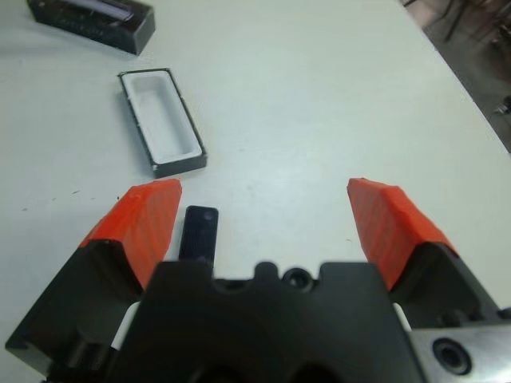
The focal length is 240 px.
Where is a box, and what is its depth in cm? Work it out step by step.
Position in the image: (161, 120)
Opposite edges: (146, 69), (182, 171)
Span in pixels = √((182 - 146)² + (171 - 69)²) = 108 px
Real span ≈ 10.8 cm
Distance from the camera = focal length × real span / span in pixels = 240 × 10.8 / 108 = 24.0 cm
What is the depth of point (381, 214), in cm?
9.4
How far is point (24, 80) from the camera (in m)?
0.212
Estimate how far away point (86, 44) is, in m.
0.245
